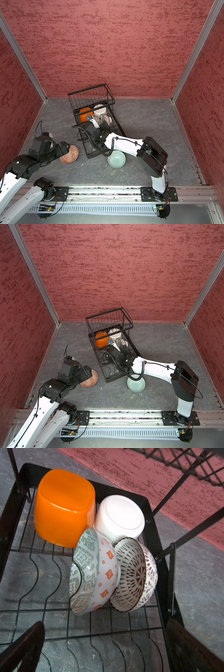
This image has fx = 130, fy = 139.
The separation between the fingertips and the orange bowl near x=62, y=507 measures 15.8 cm.
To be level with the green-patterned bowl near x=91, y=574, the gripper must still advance 13.8 cm.
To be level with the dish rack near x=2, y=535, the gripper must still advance 10.7 cm.
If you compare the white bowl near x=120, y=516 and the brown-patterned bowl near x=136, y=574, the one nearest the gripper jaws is the brown-patterned bowl.
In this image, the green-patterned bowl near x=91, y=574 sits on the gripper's left.
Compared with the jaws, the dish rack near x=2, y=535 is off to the left.
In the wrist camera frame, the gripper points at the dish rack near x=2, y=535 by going up.
